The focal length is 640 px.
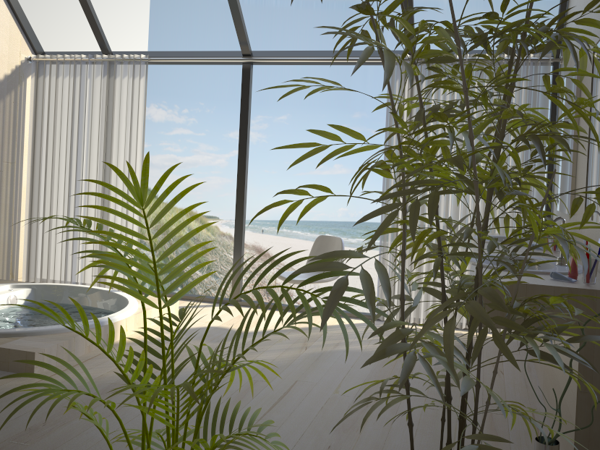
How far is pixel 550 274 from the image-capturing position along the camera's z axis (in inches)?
98.1

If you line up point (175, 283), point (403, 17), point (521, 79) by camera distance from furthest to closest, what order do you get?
point (175, 283), point (403, 17), point (521, 79)

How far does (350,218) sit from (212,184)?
3445 mm

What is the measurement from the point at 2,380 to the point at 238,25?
3.15 m

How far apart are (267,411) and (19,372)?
1.40 m

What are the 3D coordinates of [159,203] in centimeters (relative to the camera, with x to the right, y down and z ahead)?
(-29, -4, 133)

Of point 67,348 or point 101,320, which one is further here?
point 101,320

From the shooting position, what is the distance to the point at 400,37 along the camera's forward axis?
3.59ft

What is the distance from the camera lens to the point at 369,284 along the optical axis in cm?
112

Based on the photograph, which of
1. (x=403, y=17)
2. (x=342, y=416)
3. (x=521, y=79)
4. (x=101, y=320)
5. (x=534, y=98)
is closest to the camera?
(x=521, y=79)

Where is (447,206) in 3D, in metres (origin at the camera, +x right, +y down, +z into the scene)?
(1.12, -0.14, 4.84)

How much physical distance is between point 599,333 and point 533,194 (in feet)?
8.36

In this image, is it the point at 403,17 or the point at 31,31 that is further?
the point at 31,31

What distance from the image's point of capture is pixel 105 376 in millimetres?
3514

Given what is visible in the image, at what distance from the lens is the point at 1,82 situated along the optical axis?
550cm

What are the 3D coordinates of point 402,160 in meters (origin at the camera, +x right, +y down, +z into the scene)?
(0.19, -0.12, 1.21)

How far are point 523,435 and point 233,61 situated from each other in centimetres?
361

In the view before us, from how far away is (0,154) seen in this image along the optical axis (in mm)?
5573

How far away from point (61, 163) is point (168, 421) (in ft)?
15.6

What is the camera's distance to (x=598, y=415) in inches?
91.0

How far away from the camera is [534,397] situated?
3.48 metres

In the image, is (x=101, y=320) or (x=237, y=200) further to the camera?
(x=237, y=200)

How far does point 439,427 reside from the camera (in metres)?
3.01
